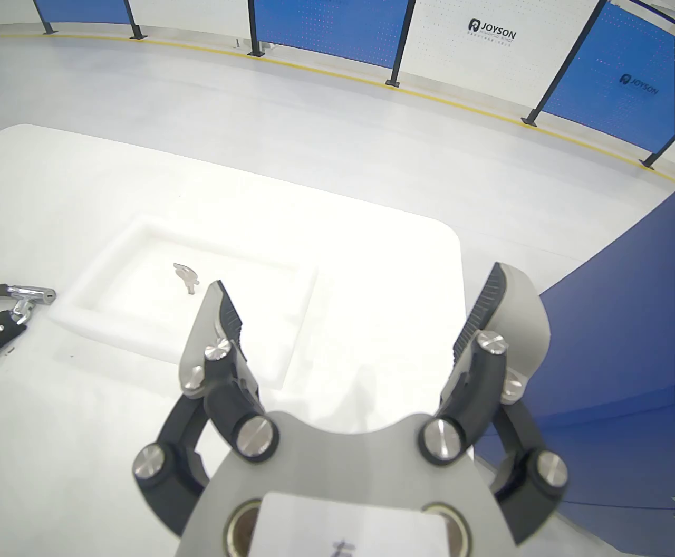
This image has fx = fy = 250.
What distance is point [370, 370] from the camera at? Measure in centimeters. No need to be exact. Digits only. 28
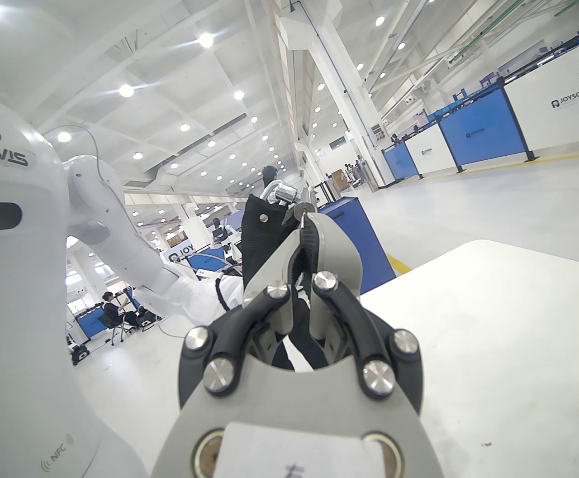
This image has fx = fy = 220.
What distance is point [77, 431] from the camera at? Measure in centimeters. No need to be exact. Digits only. 20
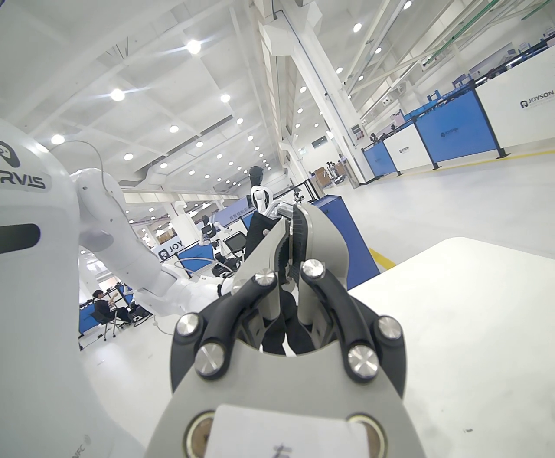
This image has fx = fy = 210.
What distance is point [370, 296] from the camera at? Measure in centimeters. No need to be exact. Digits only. 64
